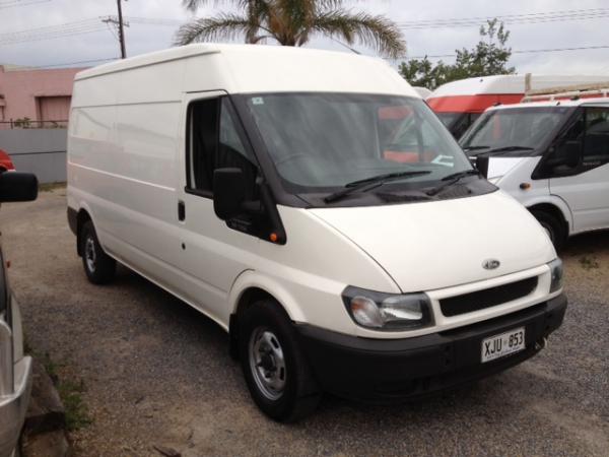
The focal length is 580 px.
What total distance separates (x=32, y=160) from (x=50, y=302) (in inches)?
559

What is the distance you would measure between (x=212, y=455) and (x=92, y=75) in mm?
4512

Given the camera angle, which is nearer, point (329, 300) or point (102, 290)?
point (329, 300)

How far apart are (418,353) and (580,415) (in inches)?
56.5

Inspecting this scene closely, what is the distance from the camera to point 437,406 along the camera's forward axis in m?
3.71

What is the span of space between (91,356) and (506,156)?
5115 millimetres

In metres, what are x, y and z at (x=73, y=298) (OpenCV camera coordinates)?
(-2.42, 0.73, 6.07)

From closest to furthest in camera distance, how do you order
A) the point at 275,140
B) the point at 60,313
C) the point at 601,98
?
the point at 275,140, the point at 60,313, the point at 601,98

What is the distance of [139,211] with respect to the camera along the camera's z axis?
5.14 meters

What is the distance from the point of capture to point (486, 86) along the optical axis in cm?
1191

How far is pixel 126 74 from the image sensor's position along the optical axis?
17.6 feet

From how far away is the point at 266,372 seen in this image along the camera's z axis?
362 centimetres

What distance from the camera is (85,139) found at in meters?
6.35

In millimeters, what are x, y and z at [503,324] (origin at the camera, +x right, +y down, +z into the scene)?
(1108, 533, 3223)

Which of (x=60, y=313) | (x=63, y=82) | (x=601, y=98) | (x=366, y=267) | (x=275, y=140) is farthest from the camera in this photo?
(x=63, y=82)

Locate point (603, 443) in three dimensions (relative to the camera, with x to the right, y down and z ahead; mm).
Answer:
(1710, 1228, 3316)

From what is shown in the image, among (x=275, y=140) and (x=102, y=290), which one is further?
(x=102, y=290)

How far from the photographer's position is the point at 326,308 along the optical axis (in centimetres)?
303

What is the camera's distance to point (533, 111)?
7477mm

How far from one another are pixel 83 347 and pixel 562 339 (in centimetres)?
394

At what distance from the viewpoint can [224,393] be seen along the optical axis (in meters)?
3.94

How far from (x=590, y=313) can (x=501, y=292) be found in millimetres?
2750

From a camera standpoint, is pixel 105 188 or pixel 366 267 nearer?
pixel 366 267
